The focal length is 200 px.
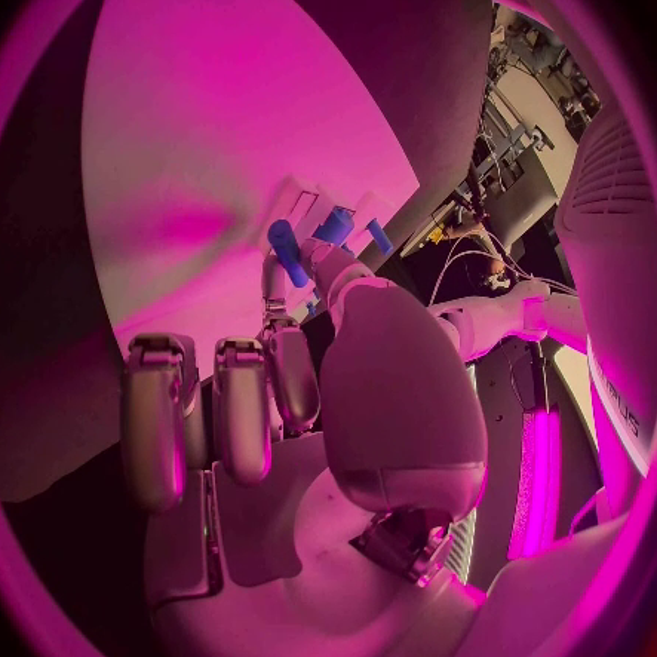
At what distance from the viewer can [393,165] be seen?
0.18 metres

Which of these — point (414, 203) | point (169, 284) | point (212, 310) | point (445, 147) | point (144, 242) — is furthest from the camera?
point (414, 203)

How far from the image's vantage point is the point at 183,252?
0.10 m

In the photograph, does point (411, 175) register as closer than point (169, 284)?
No

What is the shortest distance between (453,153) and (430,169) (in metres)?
0.07

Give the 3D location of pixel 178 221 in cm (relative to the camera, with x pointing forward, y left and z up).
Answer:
(7.8, 7.6, 4.4)

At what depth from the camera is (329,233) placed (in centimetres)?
15.3

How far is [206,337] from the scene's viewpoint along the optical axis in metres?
0.20

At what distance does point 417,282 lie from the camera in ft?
8.31

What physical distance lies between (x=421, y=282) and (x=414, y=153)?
2.63 m

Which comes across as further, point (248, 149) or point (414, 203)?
point (414, 203)

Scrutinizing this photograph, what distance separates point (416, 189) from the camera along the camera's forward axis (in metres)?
0.29

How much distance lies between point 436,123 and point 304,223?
19.4cm

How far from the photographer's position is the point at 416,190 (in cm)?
30.4

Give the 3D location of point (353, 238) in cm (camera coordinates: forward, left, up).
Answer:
(25.7, -3.5, 9.8)

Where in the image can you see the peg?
(286,251)

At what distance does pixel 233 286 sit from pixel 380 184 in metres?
0.18

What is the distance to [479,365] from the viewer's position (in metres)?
2.71
